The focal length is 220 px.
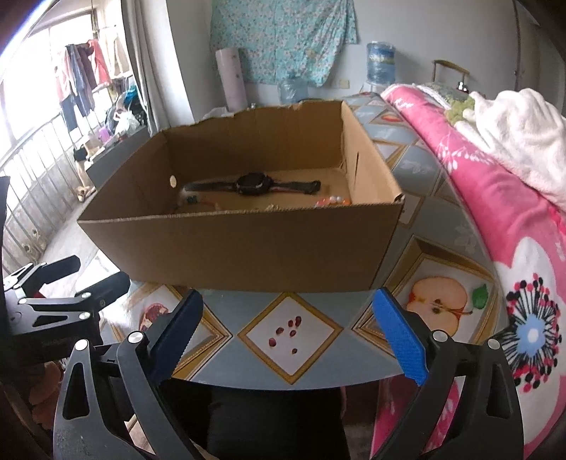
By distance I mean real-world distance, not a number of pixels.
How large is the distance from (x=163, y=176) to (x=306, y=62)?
184.2cm

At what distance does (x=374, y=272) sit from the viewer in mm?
164

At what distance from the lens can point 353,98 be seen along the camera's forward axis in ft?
1.93

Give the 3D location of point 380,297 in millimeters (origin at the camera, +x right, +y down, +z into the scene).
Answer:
(47, 33, 101)

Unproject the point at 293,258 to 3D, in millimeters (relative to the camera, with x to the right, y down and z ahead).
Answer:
(3, 17, 151)

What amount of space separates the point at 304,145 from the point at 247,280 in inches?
8.39

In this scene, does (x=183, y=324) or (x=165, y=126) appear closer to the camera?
(x=183, y=324)

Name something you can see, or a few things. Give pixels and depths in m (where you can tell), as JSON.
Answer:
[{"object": "box", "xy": [248, 248], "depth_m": 0.144}, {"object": "pink flowered blanket", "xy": [495, 198]}, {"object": "watch", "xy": [253, 184], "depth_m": 0.293}, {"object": "white towel", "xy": [513, 120]}]

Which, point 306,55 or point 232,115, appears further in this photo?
point 306,55

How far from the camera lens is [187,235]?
13.7 cm

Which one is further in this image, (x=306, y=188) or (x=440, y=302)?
(x=306, y=188)

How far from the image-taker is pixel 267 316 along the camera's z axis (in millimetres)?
185

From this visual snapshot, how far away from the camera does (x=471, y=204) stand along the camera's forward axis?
0.761 ft

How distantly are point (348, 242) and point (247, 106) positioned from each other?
201.5 cm

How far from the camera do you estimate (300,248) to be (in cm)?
14.1

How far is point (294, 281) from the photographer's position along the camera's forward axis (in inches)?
7.06

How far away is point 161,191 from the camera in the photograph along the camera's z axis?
29.8 cm

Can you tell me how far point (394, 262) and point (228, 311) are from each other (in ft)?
0.56
